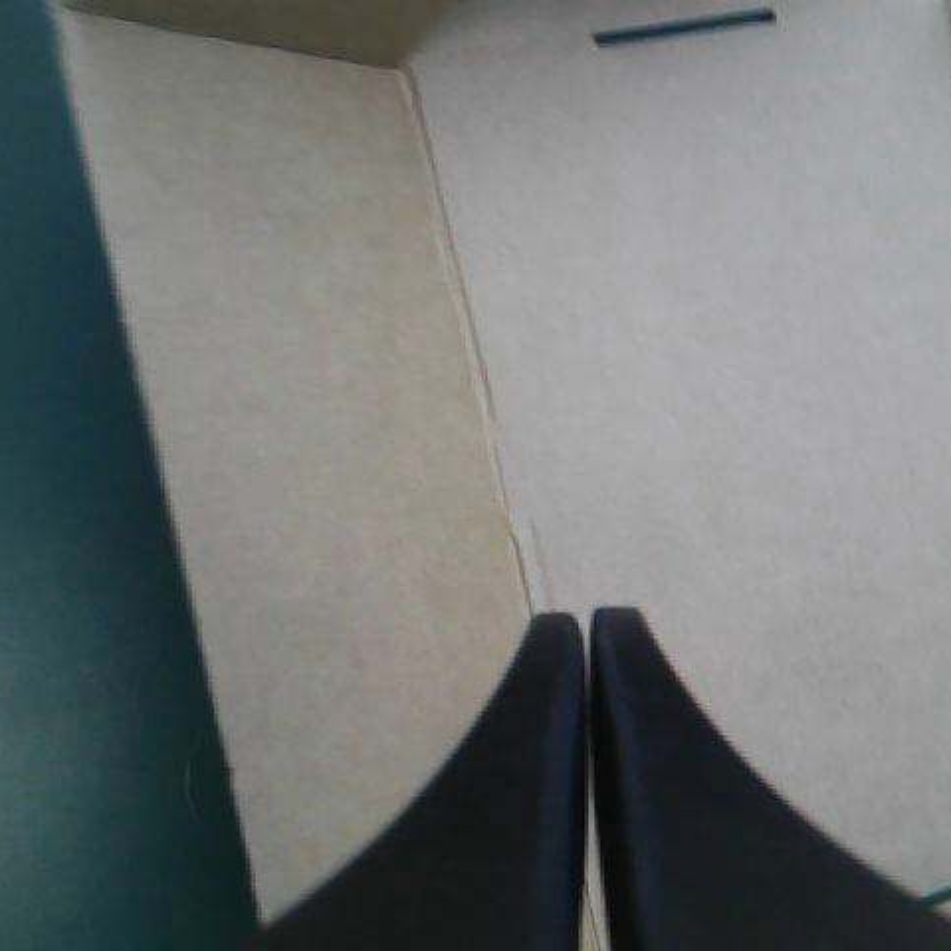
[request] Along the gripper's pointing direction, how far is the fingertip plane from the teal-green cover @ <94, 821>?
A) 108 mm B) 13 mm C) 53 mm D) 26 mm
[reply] A
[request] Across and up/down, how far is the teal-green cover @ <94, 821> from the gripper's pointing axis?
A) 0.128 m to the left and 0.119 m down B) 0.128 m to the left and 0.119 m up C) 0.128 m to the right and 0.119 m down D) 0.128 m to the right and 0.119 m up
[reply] A
